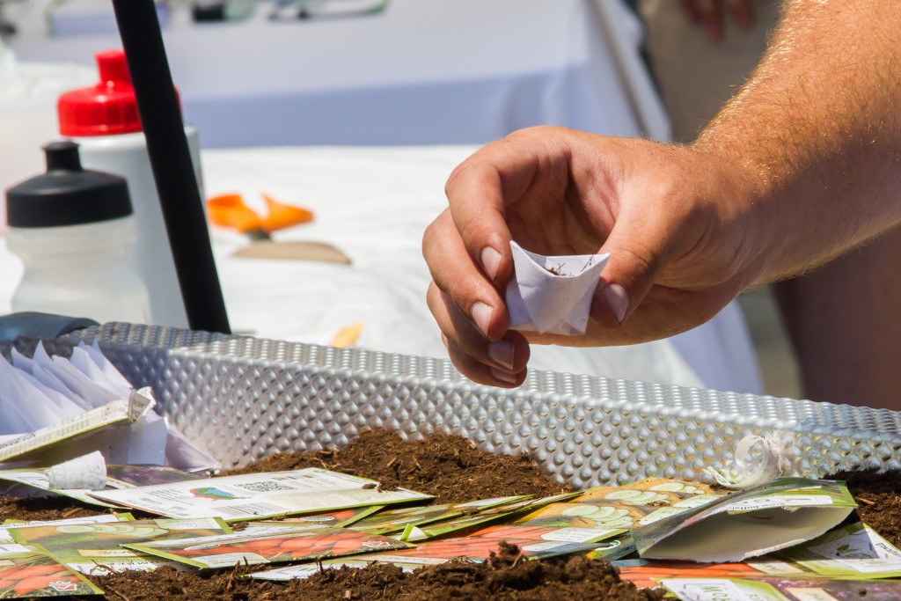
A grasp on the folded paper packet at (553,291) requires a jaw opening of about 0.037 m.
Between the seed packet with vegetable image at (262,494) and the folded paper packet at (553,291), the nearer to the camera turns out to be the folded paper packet.
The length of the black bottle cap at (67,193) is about 0.063 m.
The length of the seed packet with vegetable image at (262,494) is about 0.149 m.
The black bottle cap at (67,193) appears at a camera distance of 0.782 m.
